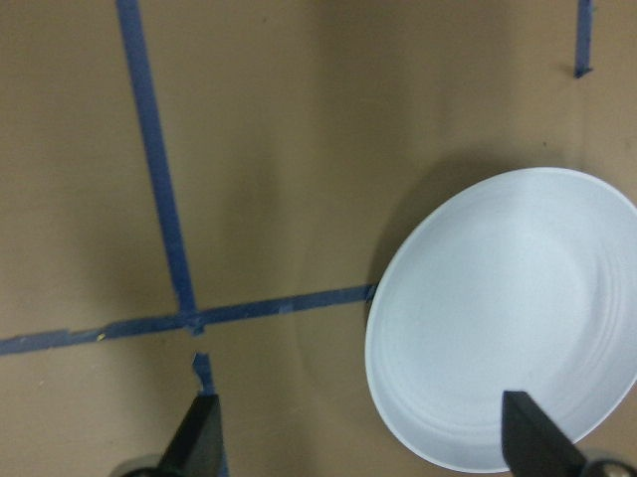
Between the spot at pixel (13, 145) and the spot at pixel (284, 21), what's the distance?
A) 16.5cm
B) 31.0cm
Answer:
A) 16.5cm
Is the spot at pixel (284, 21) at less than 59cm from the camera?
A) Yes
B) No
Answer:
A) Yes
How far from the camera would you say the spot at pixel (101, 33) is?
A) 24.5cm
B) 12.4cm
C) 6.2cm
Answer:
A) 24.5cm
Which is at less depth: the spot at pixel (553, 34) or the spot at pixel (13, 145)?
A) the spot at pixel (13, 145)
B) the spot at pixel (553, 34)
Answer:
A) the spot at pixel (13, 145)
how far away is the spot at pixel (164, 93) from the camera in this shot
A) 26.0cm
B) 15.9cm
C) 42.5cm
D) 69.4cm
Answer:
A) 26.0cm
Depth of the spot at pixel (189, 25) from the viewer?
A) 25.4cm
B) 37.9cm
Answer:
A) 25.4cm
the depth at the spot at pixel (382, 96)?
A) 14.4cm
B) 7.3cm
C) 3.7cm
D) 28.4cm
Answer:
D) 28.4cm
